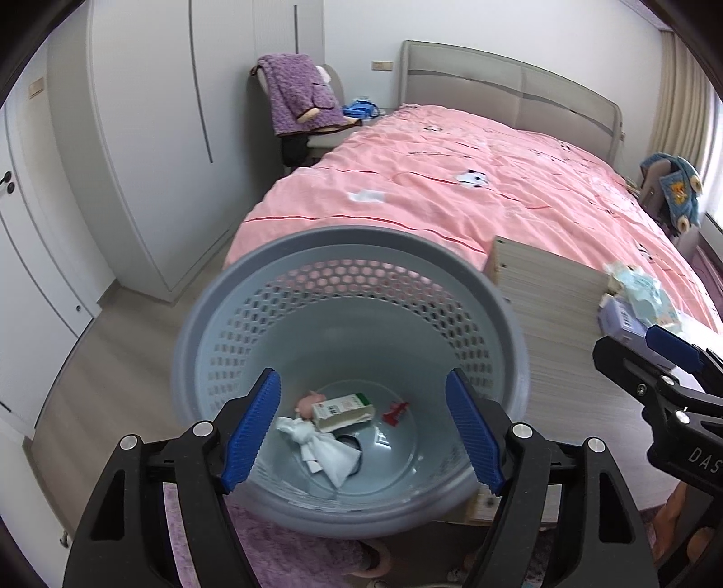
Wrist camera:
Operator: Give the depth of the carton seen at (343, 410) relative to the camera. Reply in plain English.
Robot: Seen from the camera, the carton seen at (343, 410) lies at a depth of 0.356 m.
Operator: How far is the bin seen at (225, 289) away from the carton seen at (343, 410)? Reply in plain English.
Robot: As the crow flies, the bin seen at (225, 289) to the carton seen at (343, 410) is 0.225 m.
Operator: What is the distance between the camera and point (300, 99)? Reply in plain English.
Robot: Point (300, 99) appears at a camera distance of 1.005 m.
